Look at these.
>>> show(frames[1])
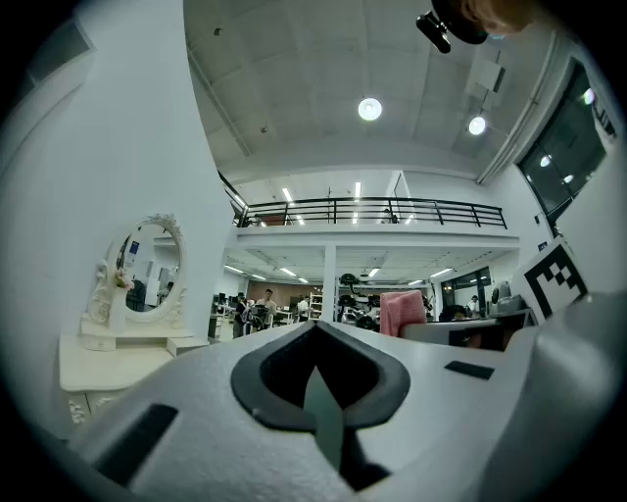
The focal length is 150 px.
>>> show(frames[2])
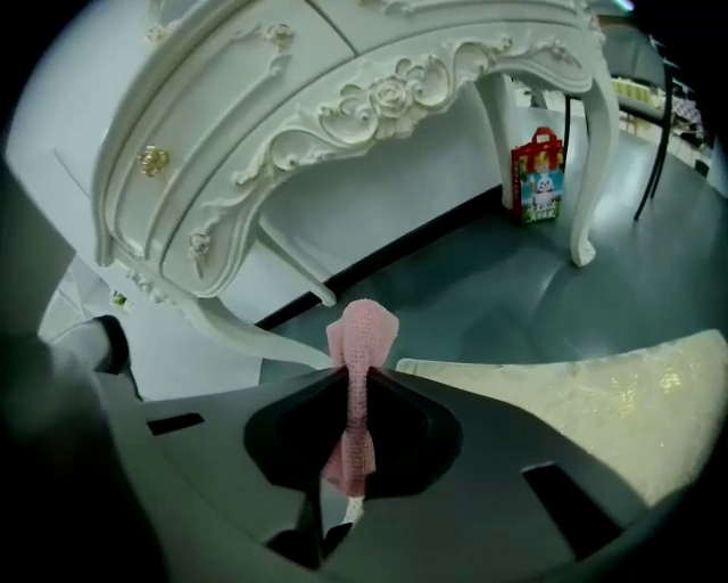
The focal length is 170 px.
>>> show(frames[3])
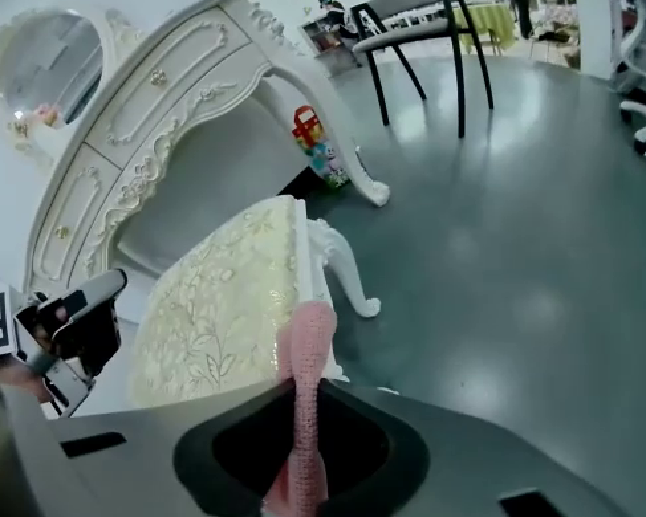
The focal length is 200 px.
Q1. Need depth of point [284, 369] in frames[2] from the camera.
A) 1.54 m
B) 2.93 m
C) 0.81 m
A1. C) 0.81 m

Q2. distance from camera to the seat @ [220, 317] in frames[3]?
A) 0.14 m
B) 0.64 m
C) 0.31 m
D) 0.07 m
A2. A) 0.14 m

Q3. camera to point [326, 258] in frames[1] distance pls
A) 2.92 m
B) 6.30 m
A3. A) 2.92 m

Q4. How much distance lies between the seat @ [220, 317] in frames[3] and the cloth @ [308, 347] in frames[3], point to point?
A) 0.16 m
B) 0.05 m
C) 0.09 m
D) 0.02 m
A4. C) 0.09 m

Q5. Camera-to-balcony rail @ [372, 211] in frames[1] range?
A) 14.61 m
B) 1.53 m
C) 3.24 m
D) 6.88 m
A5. C) 3.24 m

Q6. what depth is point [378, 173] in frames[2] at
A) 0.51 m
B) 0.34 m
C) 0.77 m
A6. A) 0.51 m

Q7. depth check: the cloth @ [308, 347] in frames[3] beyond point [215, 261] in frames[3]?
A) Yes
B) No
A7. B) No

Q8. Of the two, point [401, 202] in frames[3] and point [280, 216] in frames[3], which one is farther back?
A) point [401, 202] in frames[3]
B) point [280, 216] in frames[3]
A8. A) point [401, 202] in frames[3]

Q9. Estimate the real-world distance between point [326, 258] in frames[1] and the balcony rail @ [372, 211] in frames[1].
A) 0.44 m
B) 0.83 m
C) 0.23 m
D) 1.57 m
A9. D) 1.57 m

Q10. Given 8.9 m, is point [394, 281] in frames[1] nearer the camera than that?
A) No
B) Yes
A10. B) Yes

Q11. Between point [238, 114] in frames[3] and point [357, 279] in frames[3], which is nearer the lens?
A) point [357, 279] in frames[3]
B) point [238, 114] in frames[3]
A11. A) point [357, 279] in frames[3]

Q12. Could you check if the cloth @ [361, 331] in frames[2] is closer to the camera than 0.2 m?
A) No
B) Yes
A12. B) Yes

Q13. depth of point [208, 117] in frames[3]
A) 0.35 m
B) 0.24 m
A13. A) 0.35 m

